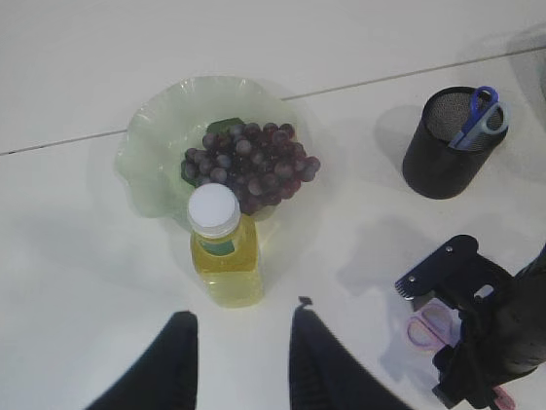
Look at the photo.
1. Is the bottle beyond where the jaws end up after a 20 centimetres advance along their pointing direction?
Yep.
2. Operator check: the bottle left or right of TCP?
Left.
